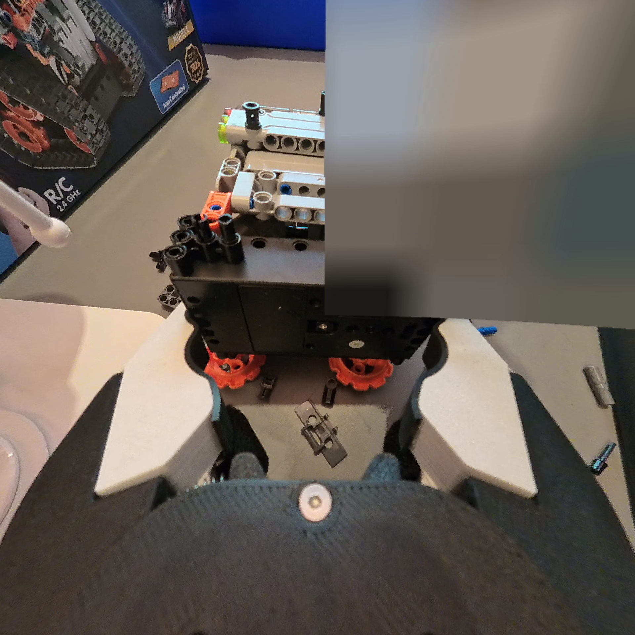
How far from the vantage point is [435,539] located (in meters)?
0.045

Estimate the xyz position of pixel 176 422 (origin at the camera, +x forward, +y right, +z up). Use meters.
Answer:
(0.068, -0.036, -0.027)

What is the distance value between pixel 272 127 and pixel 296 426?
0.514ft

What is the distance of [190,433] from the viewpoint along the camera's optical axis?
0.065m

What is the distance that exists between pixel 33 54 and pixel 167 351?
244mm

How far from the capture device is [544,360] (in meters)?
0.182

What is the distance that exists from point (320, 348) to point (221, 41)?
0.460 meters

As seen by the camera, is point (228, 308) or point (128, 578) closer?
point (128, 578)

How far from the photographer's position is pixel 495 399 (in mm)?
74

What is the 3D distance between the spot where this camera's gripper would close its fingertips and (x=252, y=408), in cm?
8.3

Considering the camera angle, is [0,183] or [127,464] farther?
[0,183]

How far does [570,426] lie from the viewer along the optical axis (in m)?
0.163

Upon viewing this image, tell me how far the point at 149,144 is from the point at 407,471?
0.360 metres

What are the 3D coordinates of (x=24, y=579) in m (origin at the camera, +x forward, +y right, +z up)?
(0.043, -0.048, -0.043)

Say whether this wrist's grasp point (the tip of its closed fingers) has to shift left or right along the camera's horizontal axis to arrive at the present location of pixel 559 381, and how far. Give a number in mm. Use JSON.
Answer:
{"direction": "right", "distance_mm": 159}

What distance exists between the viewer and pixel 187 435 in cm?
6.4

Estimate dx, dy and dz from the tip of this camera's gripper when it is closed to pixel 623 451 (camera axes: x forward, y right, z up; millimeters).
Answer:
(6, 181, -95)

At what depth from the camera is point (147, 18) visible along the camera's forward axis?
0.761ft

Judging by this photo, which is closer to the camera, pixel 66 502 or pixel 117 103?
pixel 66 502

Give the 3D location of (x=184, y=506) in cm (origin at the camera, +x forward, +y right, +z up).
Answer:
(4.9, -2.4, -3.5)

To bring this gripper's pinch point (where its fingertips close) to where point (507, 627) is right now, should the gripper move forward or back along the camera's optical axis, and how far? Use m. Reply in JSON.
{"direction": "back", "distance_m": 0.115}

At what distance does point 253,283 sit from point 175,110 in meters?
0.321

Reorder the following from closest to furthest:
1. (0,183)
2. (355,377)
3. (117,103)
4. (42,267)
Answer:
(0,183)
(355,377)
(42,267)
(117,103)

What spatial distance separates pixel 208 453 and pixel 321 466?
0.333ft

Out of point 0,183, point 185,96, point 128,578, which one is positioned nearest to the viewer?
point 128,578

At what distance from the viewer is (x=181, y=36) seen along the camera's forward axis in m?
0.266

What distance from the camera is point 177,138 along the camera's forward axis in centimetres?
27.2
